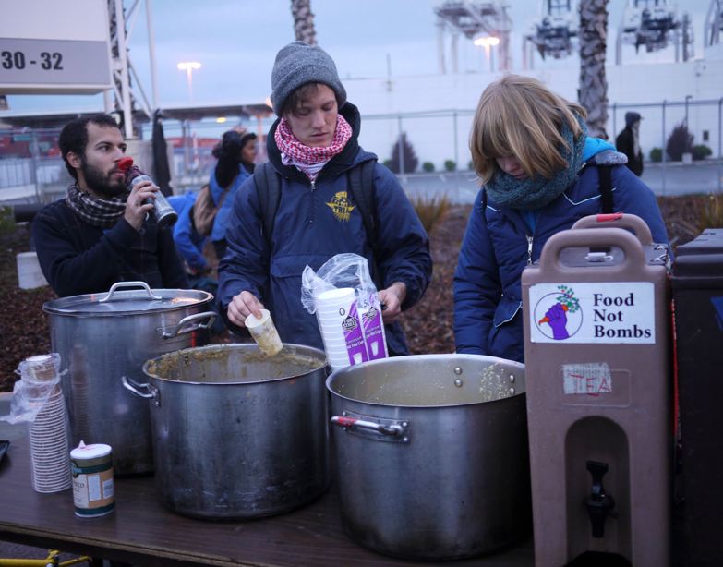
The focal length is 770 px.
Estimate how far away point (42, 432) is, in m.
2.027
